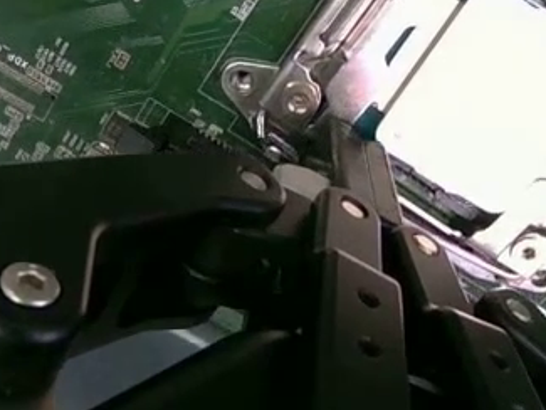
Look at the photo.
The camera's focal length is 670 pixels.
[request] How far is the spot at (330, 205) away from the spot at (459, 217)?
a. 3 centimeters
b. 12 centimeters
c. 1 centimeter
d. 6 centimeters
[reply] d
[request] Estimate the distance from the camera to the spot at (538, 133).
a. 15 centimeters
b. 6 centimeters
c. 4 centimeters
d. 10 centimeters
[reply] a
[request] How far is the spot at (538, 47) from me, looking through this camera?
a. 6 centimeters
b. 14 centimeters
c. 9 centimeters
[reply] b
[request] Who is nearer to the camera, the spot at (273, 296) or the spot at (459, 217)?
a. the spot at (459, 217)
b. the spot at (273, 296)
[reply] b
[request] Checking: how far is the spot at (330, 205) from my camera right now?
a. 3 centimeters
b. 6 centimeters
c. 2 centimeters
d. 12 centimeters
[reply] d
